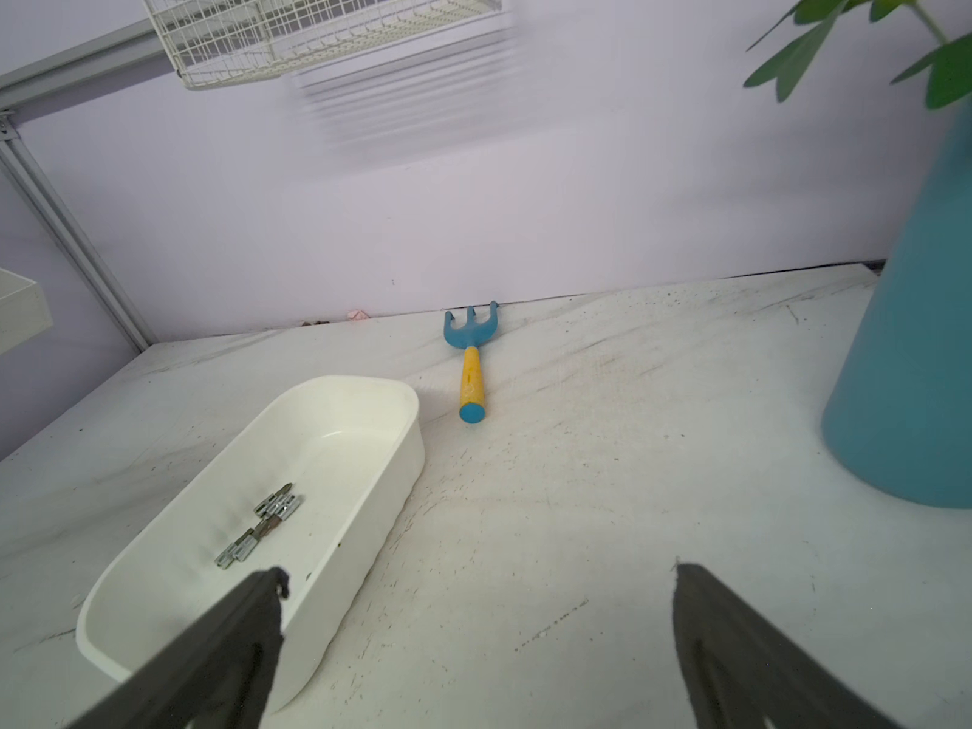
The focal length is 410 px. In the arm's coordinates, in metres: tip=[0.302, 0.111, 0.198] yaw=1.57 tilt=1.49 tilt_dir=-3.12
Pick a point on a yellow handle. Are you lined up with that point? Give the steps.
Yellow handle: pixel (472, 403)
Where the gripper would land if lowered straight down: below the image
Error right in the image ~ -0.035 m
Error up in the image ~ 0.266 m
Image right, in the arm's axes = (cos(yaw), sin(yaw)) = (cos(1.57), sin(1.57)) = (0.001, 1.000)
Image up, in the arm's axes = (-sin(yaw), cos(yaw)) = (-1.000, 0.001)
Move = error right * image right + error up * image up = -0.035 * (0.001, 1.000) + 0.266 * (-1.000, 0.001) = (-0.266, -0.035) m
Target = tip + move = (0.302, 0.111) + (-0.266, -0.035) = (0.036, 0.076) m
Distance to move = sqrt((-0.266)**2 + (-0.035)**2) = 0.268 m
Lined up (within 0.02 m)? 0.268 >= 0.02, so no
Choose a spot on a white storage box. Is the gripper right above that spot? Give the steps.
White storage box: pixel (335, 438)
Where the gripper would land if lowered straight down: below the image
Error right in the image ~ -0.188 m
Error up in the image ~ 0.271 m
Image right, in the arm's axes = (cos(yaw), sin(yaw)) = (cos(1.57), sin(1.57)) = (0.001, 1.000)
Image up, in the arm's axes = (-sin(yaw), cos(yaw)) = (-1.000, 0.001)
Move = error right * image right + error up * image up = -0.188 * (0.001, 1.000) + 0.271 * (-1.000, 0.001) = (-0.271, -0.188) m
Target = tip + move = (0.302, 0.111) + (-0.271, -0.188) = (0.031, -0.077) m
Distance to move = sqrt((-0.271)**2 + (-0.188)**2) = 0.330 m
Lined up (within 0.02 m)? 0.330 >= 0.02, so no
